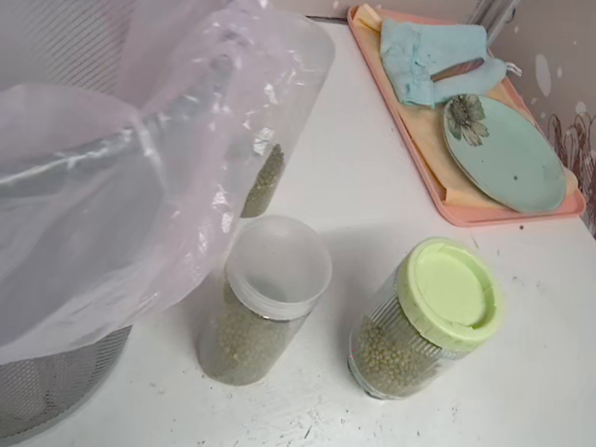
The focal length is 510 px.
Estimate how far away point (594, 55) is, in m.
0.768
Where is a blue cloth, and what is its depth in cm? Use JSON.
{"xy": [422, 50], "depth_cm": 76.5}
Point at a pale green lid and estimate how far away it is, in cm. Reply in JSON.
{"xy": [447, 290], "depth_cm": 36.5}
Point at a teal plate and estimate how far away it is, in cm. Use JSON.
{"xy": [498, 145], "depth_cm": 72.0}
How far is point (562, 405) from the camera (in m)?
0.528
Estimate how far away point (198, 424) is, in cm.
37.5
